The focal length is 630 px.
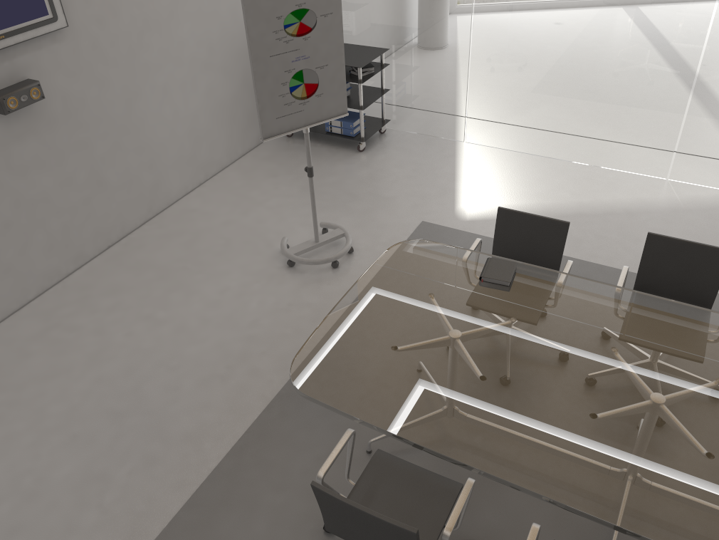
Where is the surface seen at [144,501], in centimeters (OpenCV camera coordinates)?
(-108, 116, 317)

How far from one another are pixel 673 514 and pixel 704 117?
13.0 ft

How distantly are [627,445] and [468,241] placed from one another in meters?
2.60

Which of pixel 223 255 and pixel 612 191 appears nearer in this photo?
pixel 223 255

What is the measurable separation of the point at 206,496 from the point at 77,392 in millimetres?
1180

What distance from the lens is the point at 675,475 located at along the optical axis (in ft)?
7.66

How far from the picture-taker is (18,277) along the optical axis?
438cm

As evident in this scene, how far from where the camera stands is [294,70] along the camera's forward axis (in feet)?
13.0

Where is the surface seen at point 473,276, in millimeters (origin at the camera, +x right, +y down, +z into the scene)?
(602, 32, 3350)

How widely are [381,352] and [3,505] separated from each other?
2.08m

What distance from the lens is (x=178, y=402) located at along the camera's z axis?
3688 mm

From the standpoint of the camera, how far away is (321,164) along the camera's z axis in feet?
19.8

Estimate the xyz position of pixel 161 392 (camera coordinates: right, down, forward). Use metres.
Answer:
(-1.18, 0.73, 3.76)

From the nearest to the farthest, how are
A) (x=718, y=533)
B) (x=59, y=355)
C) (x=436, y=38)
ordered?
(x=718, y=533)
(x=59, y=355)
(x=436, y=38)

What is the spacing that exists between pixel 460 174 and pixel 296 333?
8.10ft

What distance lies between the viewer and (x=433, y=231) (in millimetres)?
5008

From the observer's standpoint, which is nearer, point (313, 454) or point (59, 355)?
point (313, 454)

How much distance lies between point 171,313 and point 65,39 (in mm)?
1964

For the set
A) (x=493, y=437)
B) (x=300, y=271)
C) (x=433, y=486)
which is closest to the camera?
(x=493, y=437)

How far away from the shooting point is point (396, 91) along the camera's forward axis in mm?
6339

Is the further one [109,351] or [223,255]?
[223,255]

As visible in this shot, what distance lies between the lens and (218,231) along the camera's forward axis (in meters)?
5.16

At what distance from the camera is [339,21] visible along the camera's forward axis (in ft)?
13.1
